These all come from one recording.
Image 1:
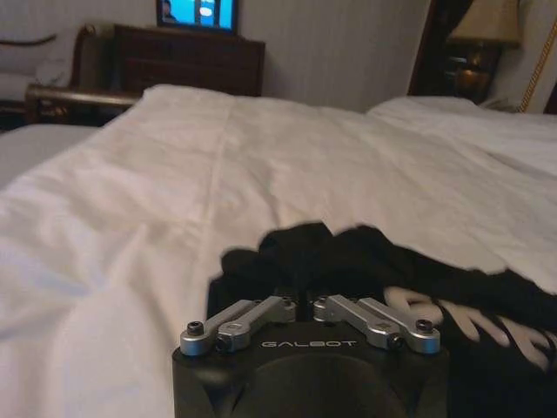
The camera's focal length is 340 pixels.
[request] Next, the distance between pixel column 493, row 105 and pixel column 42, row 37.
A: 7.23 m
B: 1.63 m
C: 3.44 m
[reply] C: 3.44 m
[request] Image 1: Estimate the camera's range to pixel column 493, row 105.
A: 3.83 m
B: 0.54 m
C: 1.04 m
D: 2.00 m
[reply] D: 2.00 m
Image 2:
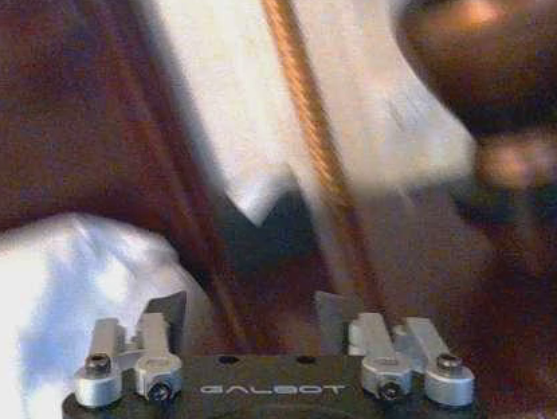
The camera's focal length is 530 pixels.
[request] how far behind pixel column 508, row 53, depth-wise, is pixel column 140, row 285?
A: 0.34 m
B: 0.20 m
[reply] B: 0.20 m
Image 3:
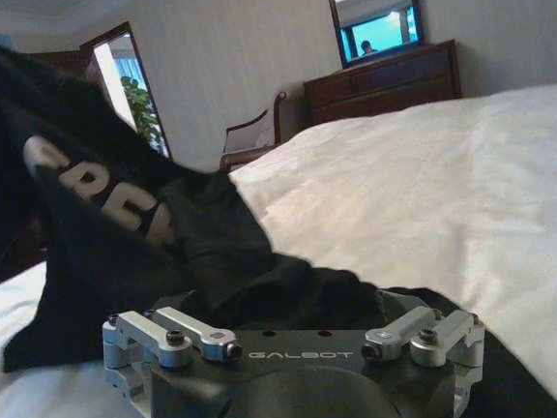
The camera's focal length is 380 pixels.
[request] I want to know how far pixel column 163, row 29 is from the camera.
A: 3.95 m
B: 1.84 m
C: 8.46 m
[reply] A: 3.95 m
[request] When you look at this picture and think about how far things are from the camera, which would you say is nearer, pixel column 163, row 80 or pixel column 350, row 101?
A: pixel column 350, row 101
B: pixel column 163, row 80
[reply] A: pixel column 350, row 101
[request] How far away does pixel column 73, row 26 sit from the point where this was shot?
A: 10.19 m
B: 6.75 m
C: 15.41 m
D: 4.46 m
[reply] D: 4.46 m
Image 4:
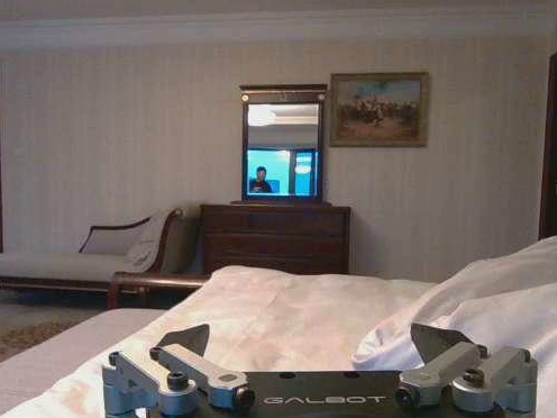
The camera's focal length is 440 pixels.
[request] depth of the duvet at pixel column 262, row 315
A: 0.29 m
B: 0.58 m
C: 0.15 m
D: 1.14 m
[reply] D: 1.14 m
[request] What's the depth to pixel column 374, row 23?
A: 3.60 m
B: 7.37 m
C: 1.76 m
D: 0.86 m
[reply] A: 3.60 m
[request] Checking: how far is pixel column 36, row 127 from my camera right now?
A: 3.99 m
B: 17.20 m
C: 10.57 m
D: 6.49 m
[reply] A: 3.99 m
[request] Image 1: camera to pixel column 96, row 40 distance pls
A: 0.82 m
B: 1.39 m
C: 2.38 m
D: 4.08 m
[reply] C: 2.38 m
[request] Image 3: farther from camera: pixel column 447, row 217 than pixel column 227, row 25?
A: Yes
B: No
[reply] B: No
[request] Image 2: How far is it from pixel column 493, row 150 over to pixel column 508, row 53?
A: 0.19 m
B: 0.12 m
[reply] B: 0.12 m
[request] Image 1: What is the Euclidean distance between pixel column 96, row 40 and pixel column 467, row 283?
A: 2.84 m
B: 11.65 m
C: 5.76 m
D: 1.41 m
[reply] A: 2.84 m
